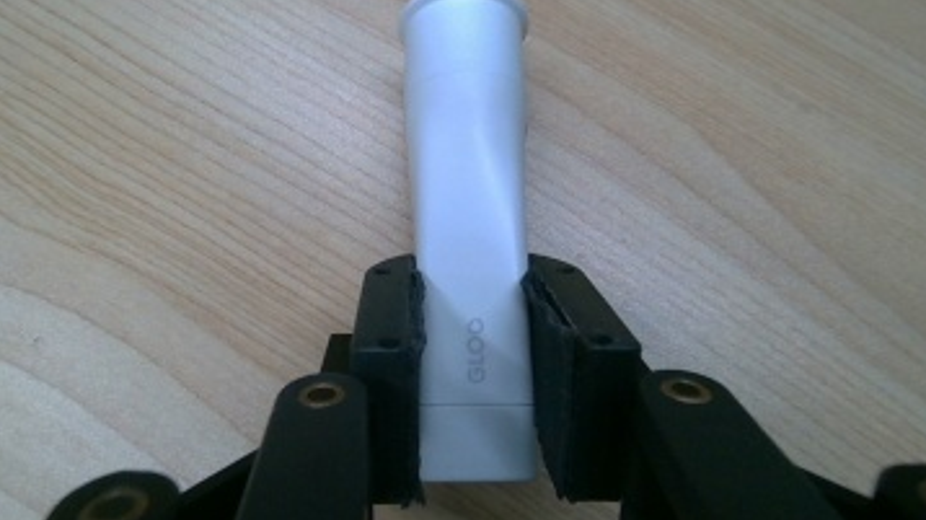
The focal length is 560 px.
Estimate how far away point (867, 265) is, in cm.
12.0
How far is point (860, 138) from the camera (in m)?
0.13
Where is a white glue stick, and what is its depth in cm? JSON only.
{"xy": [469, 184], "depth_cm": 8.2}
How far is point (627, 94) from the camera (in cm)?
12.9
